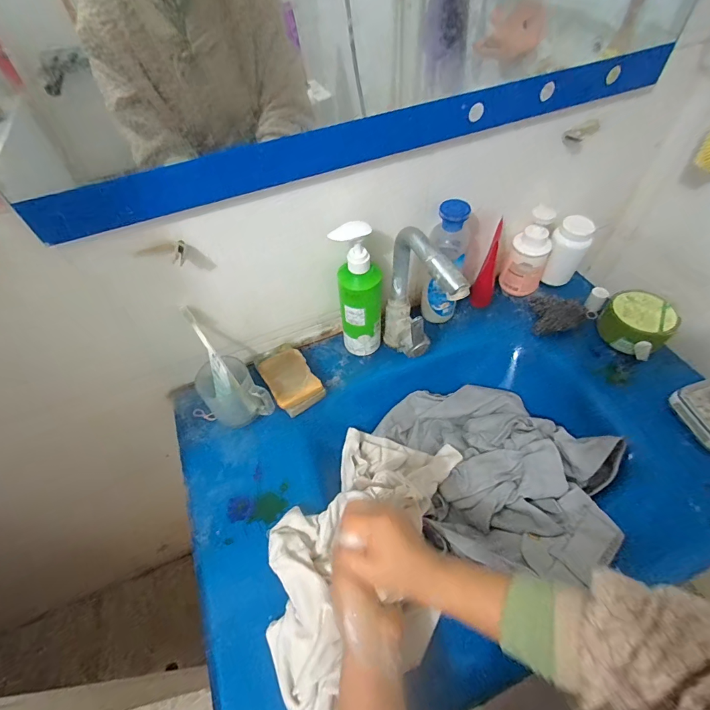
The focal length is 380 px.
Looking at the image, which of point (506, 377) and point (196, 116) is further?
point (196, 116)

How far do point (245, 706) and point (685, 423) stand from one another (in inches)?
25.80

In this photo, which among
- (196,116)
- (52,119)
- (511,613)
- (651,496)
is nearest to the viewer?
(511,613)

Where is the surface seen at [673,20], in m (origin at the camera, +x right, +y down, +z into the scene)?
(0.466, -0.489, 0.556)

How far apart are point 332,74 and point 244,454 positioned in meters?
1.74

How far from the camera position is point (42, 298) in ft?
2.19

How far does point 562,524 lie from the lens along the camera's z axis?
1.563 feet

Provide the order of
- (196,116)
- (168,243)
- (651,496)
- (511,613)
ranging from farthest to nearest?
(196,116) > (651,496) > (168,243) > (511,613)

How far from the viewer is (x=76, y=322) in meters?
0.70

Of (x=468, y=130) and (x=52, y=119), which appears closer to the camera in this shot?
(x=468, y=130)

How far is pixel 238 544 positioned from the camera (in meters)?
0.49

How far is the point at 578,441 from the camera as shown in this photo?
549 millimetres

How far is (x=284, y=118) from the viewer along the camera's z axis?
82.0 cm

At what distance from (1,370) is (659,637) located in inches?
35.87

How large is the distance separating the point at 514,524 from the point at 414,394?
0.826 ft

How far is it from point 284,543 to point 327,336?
1.146 feet

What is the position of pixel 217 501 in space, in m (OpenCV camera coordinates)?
(-0.190, 0.202, 0.523)

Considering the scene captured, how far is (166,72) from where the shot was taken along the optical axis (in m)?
0.77

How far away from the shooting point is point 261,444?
0.56 metres

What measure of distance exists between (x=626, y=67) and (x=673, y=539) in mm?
605

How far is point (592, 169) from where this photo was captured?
2.294 ft

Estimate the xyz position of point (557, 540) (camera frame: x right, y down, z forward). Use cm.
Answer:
(25.3, 23.2, 47.5)

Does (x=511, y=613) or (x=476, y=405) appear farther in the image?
(x=476, y=405)
